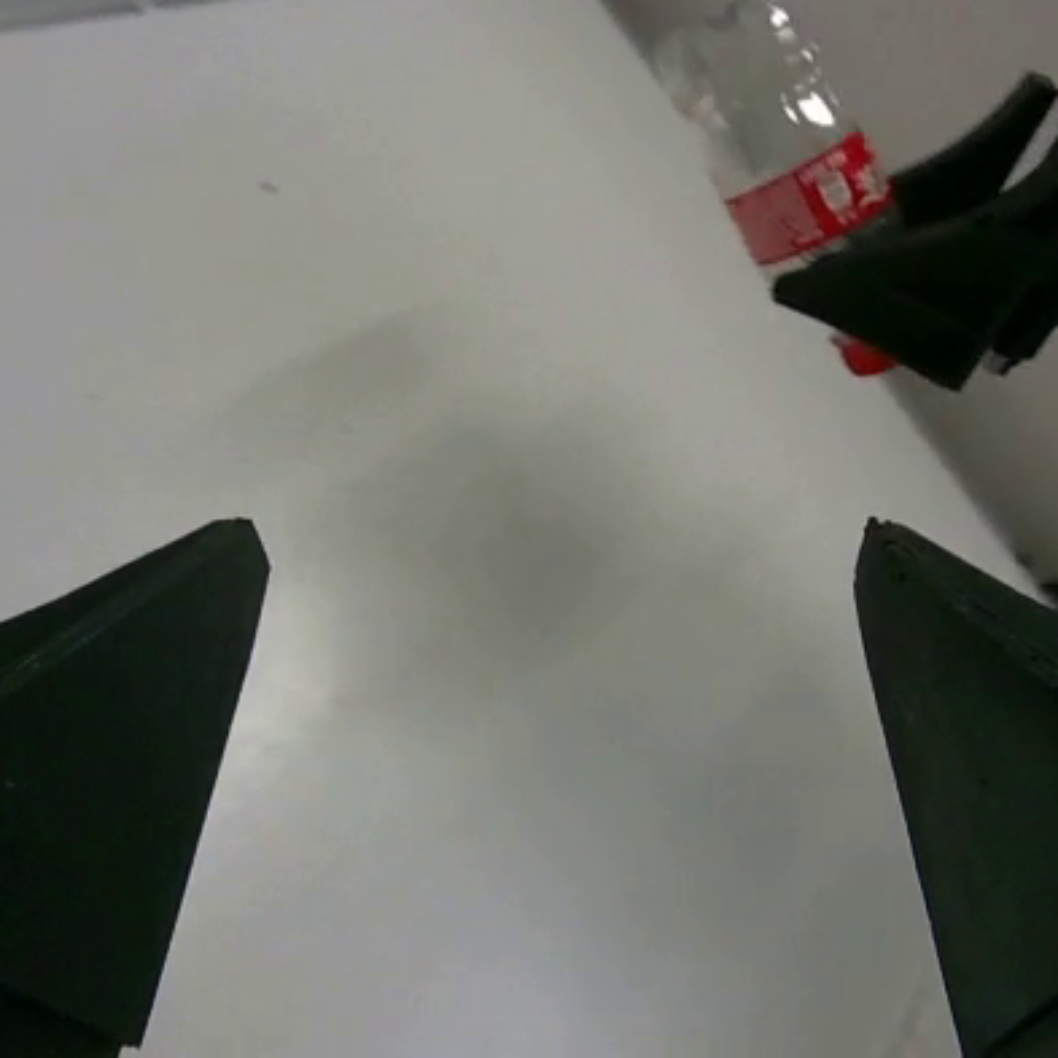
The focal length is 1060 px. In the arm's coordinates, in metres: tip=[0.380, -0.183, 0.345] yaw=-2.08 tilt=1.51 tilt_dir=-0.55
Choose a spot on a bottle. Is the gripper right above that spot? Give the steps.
Bottle: at (795, 170)
Going straight down, the gripper lands at: (76, 923)
Error right in the image ≈ 0.142 m
Error up in the image ≈ 0.229 m
Image right, in the arm's axes = (cos(yaw), sin(yaw)) = (cos(-2.08), sin(-2.08)) = (-0.487, -0.873)
Image up, in the arm's axes = (-sin(yaw), cos(yaw)) = (0.873, -0.487)
Move = error right × image right + error up × image up = 0.142 × (-0.487, -0.873) + 0.229 × (0.873, -0.487) = (0.131, -0.235) m
New position = tip + move = (0.380, -0.183) + (0.131, -0.235) = (0.511, -0.418) m
Distance to move = √(0.131² + (-0.235)²) = 0.269 m
Lined up (within 0.02 m)? 0.269 ≥ 0.02, so no
